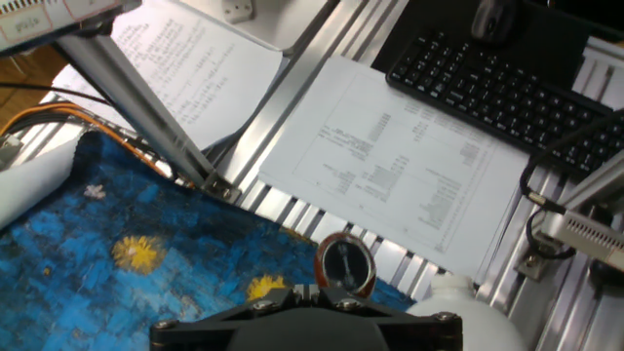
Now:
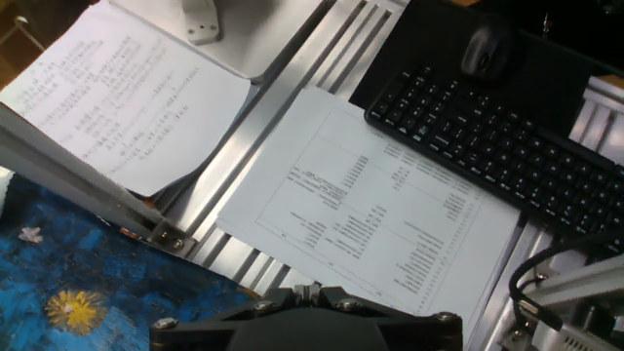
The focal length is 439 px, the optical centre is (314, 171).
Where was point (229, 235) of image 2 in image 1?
[269, 186]
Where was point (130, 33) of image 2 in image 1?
[172, 16]
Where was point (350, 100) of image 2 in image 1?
[372, 66]
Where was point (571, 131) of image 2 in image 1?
[574, 83]
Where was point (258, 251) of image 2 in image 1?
[296, 198]
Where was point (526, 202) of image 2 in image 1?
[534, 145]
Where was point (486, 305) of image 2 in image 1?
[502, 236]
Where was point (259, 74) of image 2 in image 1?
[289, 46]
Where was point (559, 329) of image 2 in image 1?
[562, 216]
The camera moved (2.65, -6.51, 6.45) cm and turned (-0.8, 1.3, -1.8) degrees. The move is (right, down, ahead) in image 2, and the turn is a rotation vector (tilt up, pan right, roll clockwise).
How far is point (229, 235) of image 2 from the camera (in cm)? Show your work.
Same point in image 1: (269, 186)
Lens distortion: small
Corrected for the turn = (269, 186) rotated by (0.8, -1.3, 1.8) degrees = (259, 178)
Shift in y = 178 − 235 = -57 px
Pixels from centre = 178 − 171 = 7 px
Depth = (focal length × move down − pixels from centre × move ahead) / shift = (439 × (-6.51) − 7 × 6.45) / (-57) = (-2857.89 − 45.15) / (-57) = -2903.04 / (-57) = 50.9 cm
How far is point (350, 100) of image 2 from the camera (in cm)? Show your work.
Same point in image 1: (372, 66)
Lens distortion: small
Corrected for the turn = (372, 66) rotated by (0.8, -1.3, 1.8) degrees = (365, 62)
Shift in y = 62 − 100 = -38 px
Pixels from centre = 62 − 171 = -109 px
Depth = (focal length × move down − pixels from centre × move ahead) / shift = (439 × (-6.51) − (-109) × 6.45) / (-38) = (-2857.89 − (-703.05)) / (-38) = -2154.84 / (-38) = 56.7 cm
